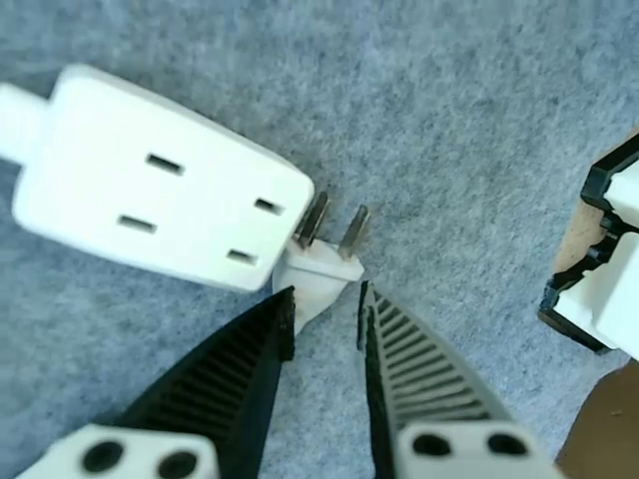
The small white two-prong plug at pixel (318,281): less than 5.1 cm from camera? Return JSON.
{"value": false}
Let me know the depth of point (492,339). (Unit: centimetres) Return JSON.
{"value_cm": 19.2}
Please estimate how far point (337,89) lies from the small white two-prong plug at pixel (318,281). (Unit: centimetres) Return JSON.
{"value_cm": 5.1}
